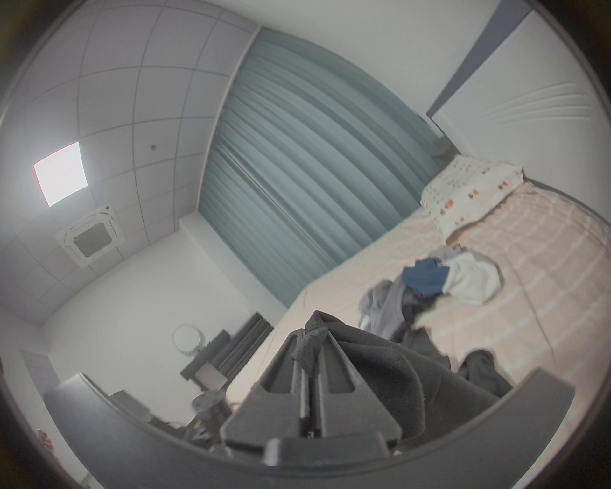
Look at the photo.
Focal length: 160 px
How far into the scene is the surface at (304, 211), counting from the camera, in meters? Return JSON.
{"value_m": 1.930}

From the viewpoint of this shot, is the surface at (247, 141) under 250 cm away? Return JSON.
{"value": true}

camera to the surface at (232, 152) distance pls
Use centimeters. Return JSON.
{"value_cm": 200.8}

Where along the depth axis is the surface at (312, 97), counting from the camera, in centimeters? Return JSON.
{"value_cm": 126.6}

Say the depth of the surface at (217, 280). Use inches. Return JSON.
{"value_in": 119.0}

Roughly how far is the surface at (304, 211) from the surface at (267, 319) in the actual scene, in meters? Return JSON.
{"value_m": 2.099}

